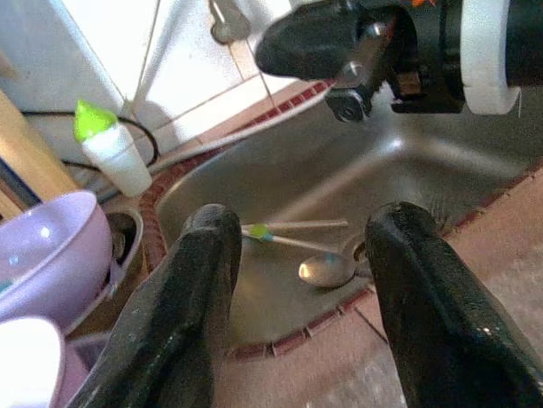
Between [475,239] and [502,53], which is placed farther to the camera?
[475,239]

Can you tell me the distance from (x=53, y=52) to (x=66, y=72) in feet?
0.079

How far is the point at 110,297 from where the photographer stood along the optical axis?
224mm

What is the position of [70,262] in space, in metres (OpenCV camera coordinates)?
(-0.125, 0.036, 0.223)

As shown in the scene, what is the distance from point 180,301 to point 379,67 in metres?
0.105

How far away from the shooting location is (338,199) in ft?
1.688

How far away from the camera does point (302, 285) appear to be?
420 millimetres

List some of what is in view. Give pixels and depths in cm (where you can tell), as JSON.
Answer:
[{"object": "green band", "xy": [258, 231]}, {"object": "metal spoon", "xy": [327, 270], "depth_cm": 41.7}]

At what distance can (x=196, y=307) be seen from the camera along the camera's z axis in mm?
62

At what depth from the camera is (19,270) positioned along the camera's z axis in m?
0.282

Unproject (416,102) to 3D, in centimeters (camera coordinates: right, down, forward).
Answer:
(6.5, -4.5, 15.8)

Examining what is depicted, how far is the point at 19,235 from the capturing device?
0.304 meters

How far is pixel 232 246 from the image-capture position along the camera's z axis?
0.304 ft

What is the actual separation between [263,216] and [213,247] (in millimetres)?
425

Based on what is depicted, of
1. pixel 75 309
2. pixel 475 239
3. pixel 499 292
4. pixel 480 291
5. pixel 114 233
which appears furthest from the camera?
pixel 114 233

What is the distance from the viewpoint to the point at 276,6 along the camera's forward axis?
50.9 centimetres

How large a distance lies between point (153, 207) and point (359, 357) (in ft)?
0.980

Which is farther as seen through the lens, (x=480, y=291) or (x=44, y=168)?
(x=44, y=168)
